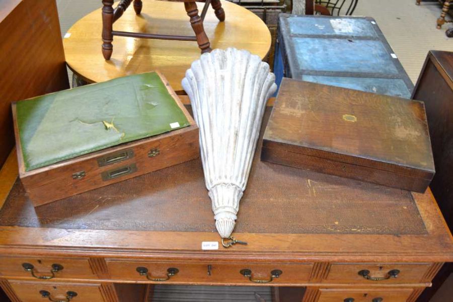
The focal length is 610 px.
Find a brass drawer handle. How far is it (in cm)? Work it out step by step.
Pixel: (249, 275)
Endpoints: (240, 274), (279, 276)
Size in the image = √((279 - 240)² + (276 - 274)²) = 39 px
Real size ≈ 10.3 cm
Distance = focal length × real size / size in the image = 610 × 10.3 / 39 = 161.1 cm
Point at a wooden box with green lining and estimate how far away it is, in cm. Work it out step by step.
Pixel: (100, 135)
Endpoints: (18, 155), (189, 114)
Size in the image = √((189 - 18)² + (155 - 114)²) = 176 px
Real size ≈ 48.0 cm
Distance = focal length × real size / size in the image = 610 × 48.0 / 176 = 166.4 cm
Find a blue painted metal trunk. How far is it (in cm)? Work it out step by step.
Pixel: (339, 54)
Endpoints: (278, 38), (411, 82)
Size in the image = √((411 - 278)² + (82 - 38)²) = 140 px
Real size ≈ 59.4 cm
Distance = focal length × real size / size in the image = 610 × 59.4 / 140 = 258.8 cm
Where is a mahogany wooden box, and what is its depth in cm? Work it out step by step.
Pixel: (107, 157)
Endpoints: (21, 181), (197, 130)
Size in the image = √((197 - 21)² + (181 - 130)²) = 183 px
Real size ≈ 48.9 cm
Distance = focal length × real size / size in the image = 610 × 48.9 / 183 = 163.0 cm
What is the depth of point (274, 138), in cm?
168.4
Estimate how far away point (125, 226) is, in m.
1.562
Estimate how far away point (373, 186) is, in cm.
168.4
